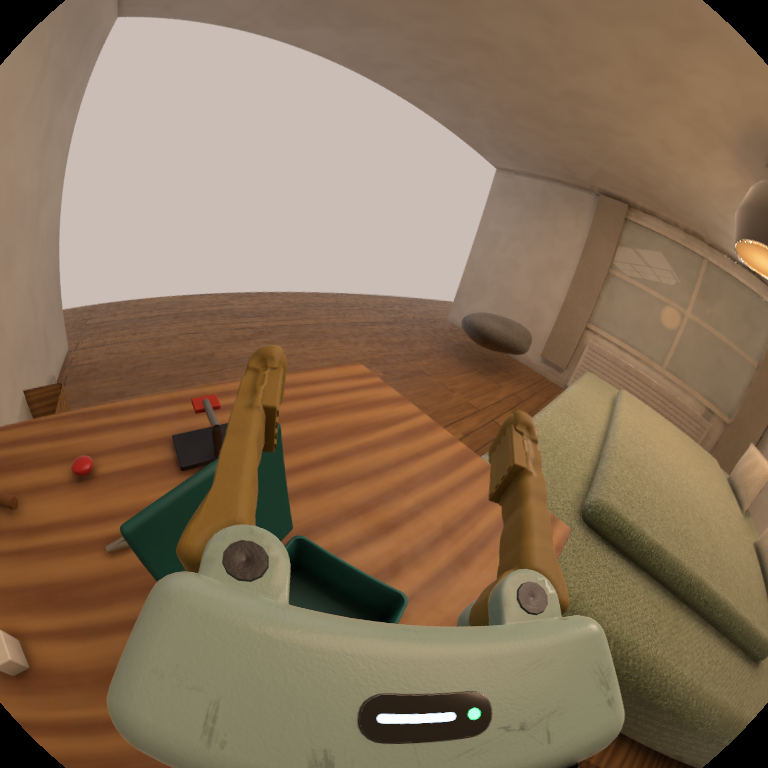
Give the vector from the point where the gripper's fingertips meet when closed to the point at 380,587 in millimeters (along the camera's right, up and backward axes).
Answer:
(-9, -171, -90)

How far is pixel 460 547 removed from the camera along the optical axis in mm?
353

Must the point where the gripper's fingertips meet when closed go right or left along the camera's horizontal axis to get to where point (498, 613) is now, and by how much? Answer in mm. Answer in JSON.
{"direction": "right", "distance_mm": 20}

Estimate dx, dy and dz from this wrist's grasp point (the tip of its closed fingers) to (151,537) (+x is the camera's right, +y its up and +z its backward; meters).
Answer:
(-0.125, -0.069, 0.028)

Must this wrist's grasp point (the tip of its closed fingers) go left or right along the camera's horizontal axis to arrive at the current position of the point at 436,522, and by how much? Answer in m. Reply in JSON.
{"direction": "right", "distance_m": 0.067}

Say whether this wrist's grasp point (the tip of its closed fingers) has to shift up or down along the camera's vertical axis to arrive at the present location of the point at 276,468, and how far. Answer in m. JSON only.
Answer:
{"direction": "down", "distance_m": 0.052}

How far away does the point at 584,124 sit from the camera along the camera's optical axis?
1.401 metres

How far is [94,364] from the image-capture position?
1.436 meters

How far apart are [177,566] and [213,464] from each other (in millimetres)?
70

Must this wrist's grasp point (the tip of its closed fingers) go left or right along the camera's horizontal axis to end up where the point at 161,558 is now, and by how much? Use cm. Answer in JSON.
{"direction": "left", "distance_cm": 12.8}

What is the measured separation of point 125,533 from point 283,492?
0.442ft

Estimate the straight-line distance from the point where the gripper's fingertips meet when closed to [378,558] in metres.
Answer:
0.266

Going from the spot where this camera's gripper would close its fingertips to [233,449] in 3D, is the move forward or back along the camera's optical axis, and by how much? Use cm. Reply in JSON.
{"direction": "back", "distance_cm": 6.2}

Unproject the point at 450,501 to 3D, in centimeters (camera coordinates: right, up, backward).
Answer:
(10.1, -17.8, -42.5)

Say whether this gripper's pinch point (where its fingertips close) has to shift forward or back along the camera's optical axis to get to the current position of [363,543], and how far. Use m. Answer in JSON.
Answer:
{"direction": "forward", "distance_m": 0.193}

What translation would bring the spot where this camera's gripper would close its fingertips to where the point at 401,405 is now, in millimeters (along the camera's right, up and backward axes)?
(31, -36, -496)

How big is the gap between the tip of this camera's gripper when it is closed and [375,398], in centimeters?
49.3

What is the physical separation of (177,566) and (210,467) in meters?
0.068

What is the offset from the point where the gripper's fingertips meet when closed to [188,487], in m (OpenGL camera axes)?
(-0.111, -0.046, 0.004)

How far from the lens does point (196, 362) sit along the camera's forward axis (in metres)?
1.865
